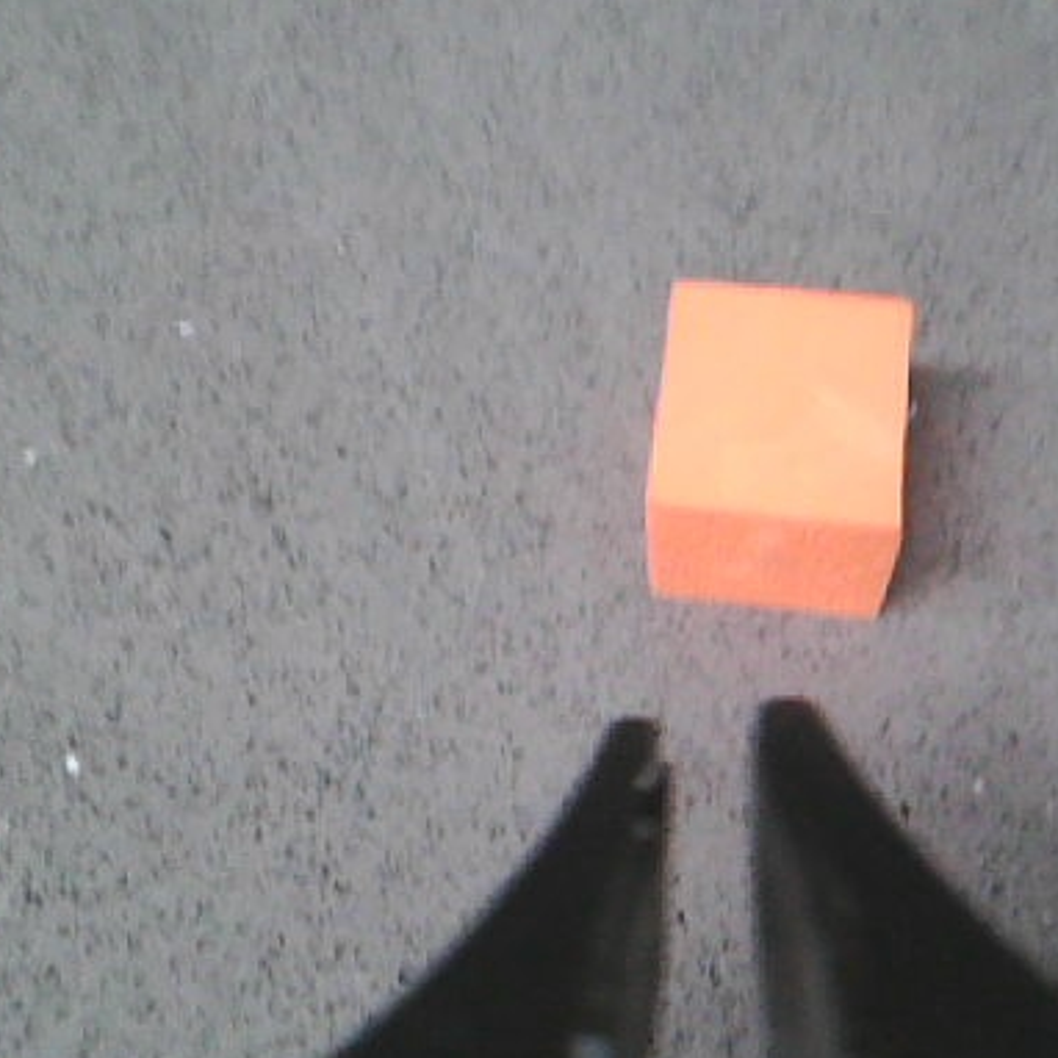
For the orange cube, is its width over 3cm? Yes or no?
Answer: yes
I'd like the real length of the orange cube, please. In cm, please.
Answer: approximately 8.0cm
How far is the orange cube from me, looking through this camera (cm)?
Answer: approximately 32.0cm
